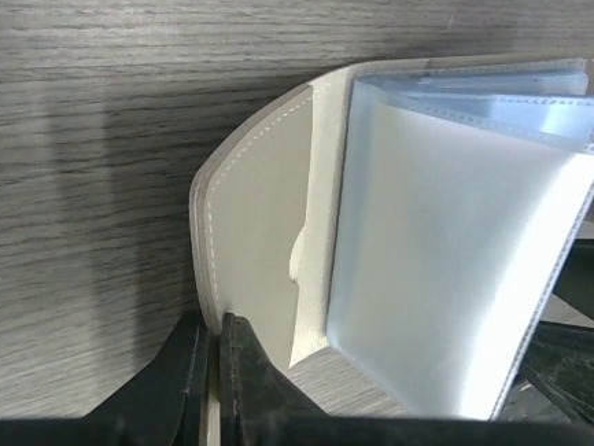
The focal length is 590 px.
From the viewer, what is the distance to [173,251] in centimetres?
15.8

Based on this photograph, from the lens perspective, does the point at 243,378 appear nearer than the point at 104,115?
Yes

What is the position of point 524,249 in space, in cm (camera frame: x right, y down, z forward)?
(5.1, 0.6, 14.2)

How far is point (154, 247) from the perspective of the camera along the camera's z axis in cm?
15.3

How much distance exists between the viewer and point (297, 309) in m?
0.19

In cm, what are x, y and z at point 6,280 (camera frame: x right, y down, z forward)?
(-6.8, 1.3, 13.0)

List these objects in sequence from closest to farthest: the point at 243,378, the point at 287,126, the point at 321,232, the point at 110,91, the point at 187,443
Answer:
the point at 187,443 → the point at 243,378 → the point at 110,91 → the point at 287,126 → the point at 321,232

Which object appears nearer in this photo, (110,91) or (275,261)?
(110,91)

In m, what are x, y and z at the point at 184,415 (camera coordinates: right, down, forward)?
(-0.016, 0.027, 0.081)

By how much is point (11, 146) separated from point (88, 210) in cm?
2.5

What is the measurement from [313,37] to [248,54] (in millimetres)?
20

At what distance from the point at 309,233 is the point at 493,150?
0.06m

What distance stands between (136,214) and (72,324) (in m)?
0.03

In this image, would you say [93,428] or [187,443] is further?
[187,443]

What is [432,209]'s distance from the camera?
15.8 cm

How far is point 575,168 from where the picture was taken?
5.07 inches

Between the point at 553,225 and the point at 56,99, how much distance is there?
111 millimetres

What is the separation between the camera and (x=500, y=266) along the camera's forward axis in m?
0.15

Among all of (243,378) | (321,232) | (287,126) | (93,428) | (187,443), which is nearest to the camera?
(93,428)

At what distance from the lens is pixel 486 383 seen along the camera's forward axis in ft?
0.54

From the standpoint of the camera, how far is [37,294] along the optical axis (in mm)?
137

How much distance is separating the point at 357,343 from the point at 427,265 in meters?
0.04

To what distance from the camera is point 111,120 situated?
130 millimetres
